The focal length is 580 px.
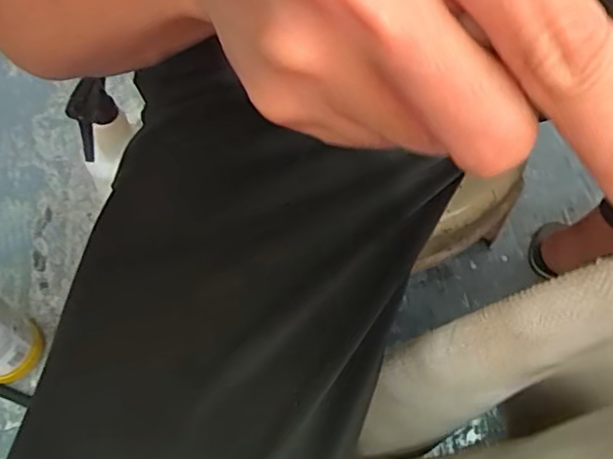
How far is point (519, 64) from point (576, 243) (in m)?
0.63

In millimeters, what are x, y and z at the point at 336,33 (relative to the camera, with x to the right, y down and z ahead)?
(7, -44, 131)

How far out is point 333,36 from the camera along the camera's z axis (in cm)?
13.1

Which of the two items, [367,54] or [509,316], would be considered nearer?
[367,54]

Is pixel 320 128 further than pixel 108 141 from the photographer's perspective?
No

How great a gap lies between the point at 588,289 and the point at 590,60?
0.07m

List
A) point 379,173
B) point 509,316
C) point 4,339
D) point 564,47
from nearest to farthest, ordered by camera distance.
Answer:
point 564,47 < point 509,316 < point 379,173 < point 4,339

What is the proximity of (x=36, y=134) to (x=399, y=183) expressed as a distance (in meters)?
0.72

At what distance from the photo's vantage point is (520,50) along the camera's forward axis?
0.13 meters

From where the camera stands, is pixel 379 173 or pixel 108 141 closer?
pixel 379 173

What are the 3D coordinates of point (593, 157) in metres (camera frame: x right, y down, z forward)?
(0.066, -0.017, 0.135)

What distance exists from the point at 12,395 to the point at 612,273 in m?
0.72

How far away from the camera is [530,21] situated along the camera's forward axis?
0.12 meters

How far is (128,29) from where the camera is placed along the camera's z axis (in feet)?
0.80

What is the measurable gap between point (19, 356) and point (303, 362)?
0.58 metres

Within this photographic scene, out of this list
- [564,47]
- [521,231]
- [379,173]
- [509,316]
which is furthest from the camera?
[521,231]

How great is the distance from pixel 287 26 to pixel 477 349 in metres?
0.14

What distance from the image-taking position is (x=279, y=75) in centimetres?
14.3

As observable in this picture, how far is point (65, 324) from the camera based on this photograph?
24.6cm

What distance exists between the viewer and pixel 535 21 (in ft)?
0.40

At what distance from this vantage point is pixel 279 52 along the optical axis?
138 millimetres

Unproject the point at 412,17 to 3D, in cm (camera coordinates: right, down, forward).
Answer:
(2.3, -4.5, 12.6)

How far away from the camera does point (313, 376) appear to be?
0.20 metres
